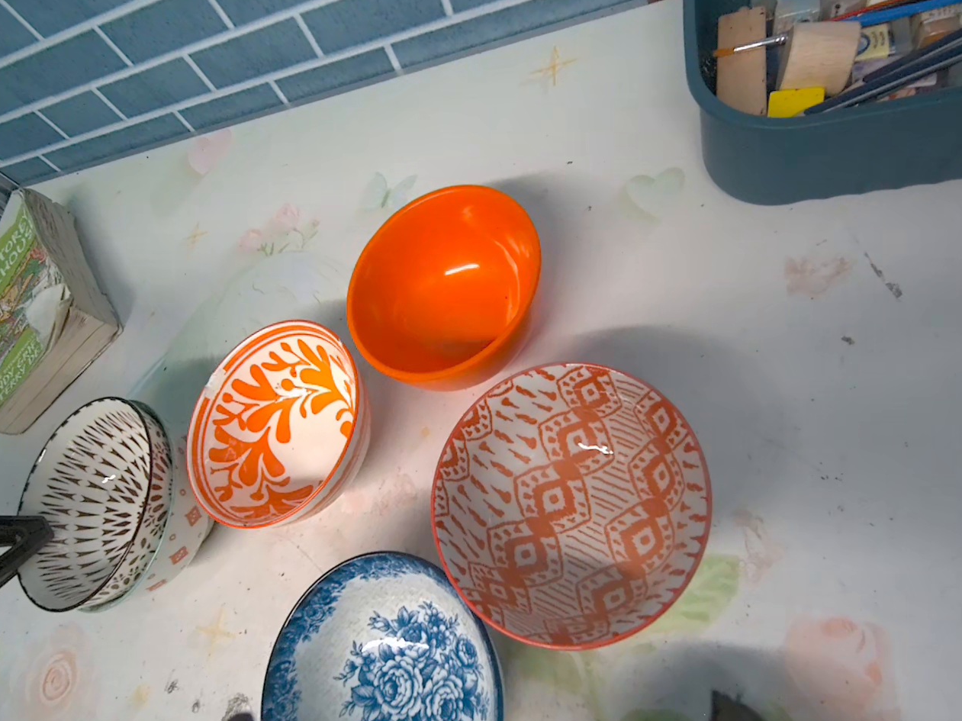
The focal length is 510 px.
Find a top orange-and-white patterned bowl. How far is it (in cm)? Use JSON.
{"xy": [281, 416], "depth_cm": 32.7}
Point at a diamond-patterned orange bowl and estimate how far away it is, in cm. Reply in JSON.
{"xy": [571, 487], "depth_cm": 26.6}
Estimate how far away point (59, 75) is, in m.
0.508
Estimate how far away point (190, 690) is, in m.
0.320
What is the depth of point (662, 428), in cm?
22.7
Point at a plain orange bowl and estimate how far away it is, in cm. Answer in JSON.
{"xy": [445, 280], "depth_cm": 32.1}
